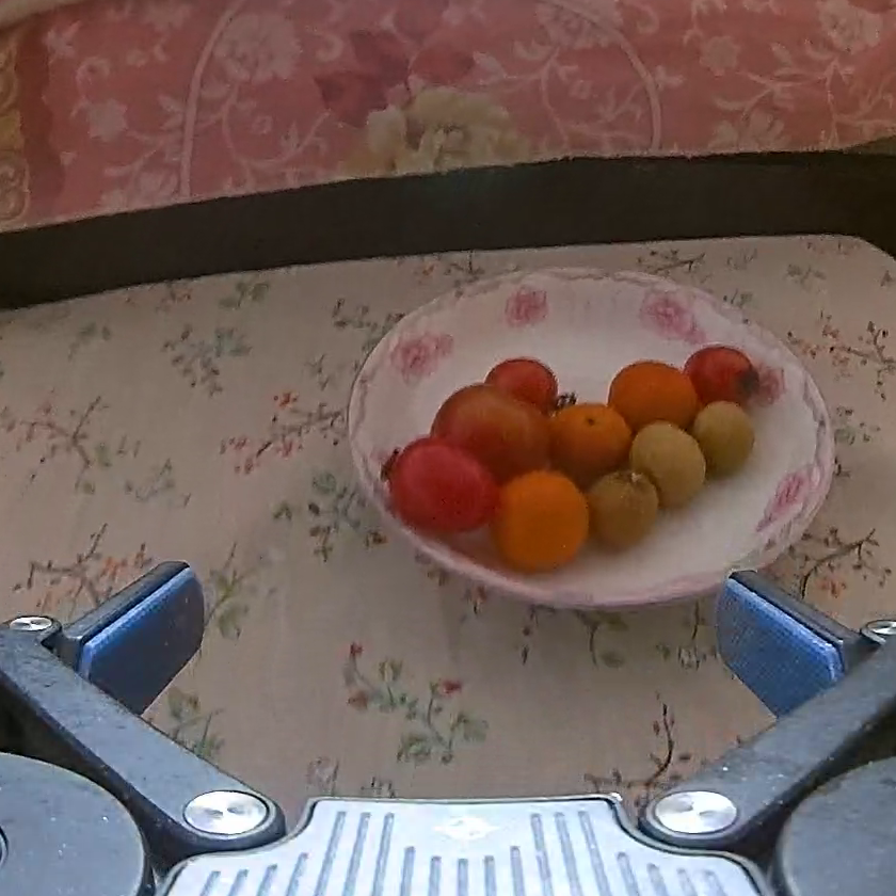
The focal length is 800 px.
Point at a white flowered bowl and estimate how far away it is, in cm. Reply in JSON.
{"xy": [582, 324], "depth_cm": 35.9}
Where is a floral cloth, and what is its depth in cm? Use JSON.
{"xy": [37, 454], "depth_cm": 31.9}
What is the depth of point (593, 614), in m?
0.264
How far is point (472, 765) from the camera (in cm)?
22.2
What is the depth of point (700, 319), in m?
0.344
